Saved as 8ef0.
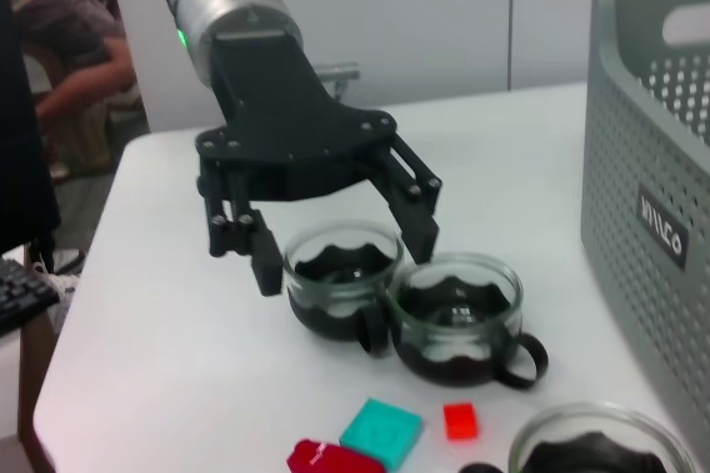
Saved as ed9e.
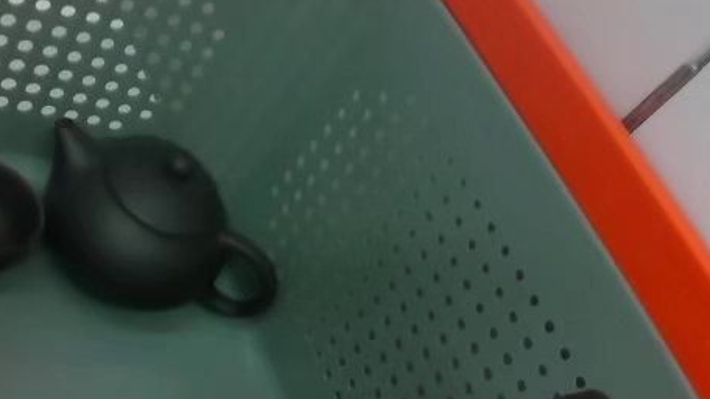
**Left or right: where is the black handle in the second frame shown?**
Left.

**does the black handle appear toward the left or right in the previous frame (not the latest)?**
Right.

